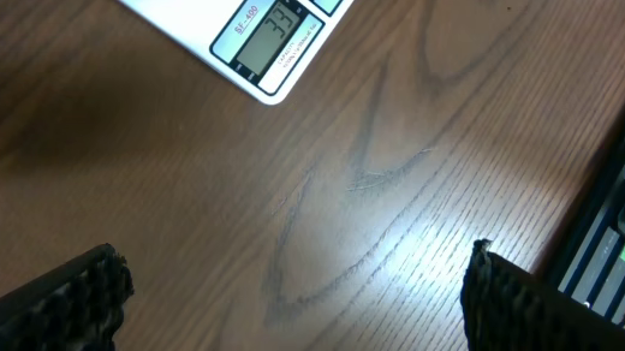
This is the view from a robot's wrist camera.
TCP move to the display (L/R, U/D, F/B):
0.5 in left; 0.9 in up; 8.4 in forward
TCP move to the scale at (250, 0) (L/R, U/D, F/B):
1.3 in left; 1.4 in up; 8.4 in forward
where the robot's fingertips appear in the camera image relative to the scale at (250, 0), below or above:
below
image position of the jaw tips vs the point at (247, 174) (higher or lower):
lower
